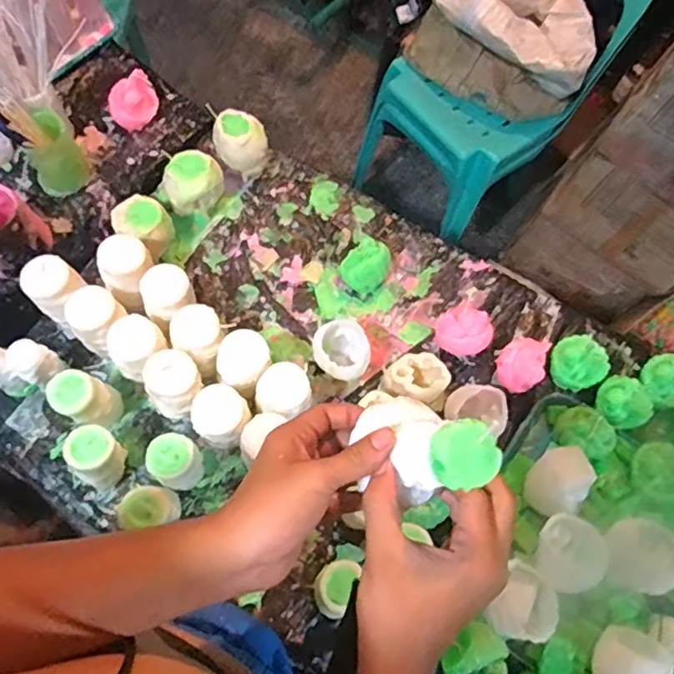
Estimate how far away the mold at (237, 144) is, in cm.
85.2
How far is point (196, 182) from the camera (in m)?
0.786
